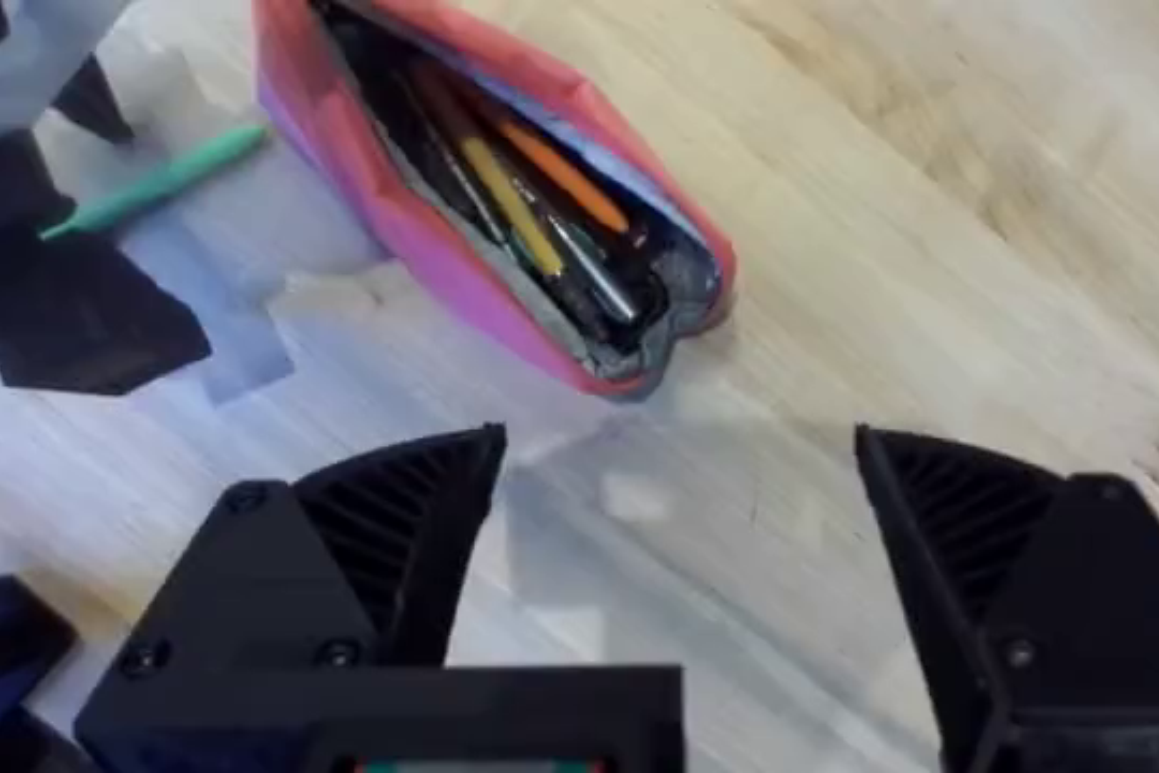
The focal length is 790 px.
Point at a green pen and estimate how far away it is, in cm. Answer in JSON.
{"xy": [237, 142], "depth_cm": 35.6}
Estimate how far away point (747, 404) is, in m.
0.376
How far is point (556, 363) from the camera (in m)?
0.291
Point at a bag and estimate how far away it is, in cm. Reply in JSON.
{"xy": [413, 97], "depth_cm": 33.4}
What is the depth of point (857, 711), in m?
0.378
